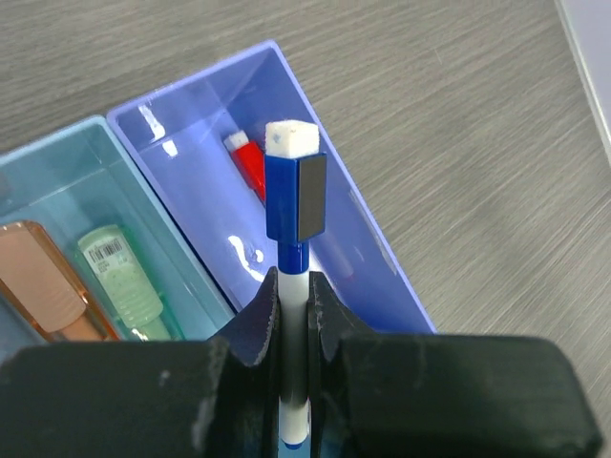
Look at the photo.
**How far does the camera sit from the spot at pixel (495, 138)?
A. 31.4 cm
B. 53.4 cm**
A

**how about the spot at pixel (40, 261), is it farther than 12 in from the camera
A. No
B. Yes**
A

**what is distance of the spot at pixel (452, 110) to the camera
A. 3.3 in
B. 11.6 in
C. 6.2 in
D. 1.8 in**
B

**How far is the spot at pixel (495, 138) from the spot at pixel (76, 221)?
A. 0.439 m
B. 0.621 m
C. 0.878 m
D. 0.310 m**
D

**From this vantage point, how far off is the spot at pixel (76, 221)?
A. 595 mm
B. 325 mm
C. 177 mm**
C

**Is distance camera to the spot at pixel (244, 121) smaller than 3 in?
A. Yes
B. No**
B

